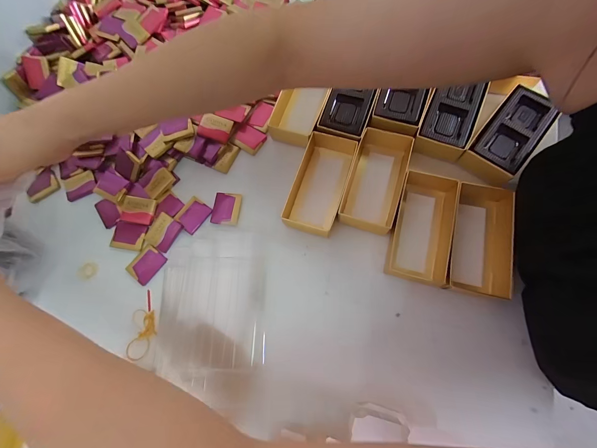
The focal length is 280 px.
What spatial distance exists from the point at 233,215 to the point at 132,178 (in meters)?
0.141

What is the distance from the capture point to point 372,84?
252mm

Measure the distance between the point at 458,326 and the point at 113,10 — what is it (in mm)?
619

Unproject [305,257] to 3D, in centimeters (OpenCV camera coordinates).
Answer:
(0.8, 3.9, 31.9)

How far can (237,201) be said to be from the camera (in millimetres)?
342

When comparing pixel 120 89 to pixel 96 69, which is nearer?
pixel 120 89

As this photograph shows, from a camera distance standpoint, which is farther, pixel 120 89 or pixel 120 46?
pixel 120 46

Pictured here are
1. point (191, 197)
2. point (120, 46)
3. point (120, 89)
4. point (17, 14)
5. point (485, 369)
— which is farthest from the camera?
point (17, 14)

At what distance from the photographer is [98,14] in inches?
16.19

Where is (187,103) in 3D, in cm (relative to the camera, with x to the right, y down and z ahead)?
(-11.2, -12.1, 28.0)

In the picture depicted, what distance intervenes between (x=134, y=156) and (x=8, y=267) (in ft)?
0.538

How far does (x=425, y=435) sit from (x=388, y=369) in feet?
0.207

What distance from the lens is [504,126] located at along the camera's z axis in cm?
31.6

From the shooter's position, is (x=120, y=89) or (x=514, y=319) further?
(x=514, y=319)

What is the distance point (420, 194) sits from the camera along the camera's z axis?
0.331 m

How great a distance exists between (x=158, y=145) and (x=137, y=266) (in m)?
0.151

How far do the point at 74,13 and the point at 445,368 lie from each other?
64.9 centimetres

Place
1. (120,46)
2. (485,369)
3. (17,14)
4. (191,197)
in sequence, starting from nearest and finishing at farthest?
(485,369) < (191,197) < (120,46) < (17,14)

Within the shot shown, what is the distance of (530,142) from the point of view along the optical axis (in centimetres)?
30.5

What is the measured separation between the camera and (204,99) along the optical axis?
0.280m

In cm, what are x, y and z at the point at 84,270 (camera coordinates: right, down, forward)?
(-25.5, 5.5, 33.2)

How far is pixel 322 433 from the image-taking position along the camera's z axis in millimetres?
260

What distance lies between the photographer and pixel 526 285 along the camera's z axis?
11.37 inches
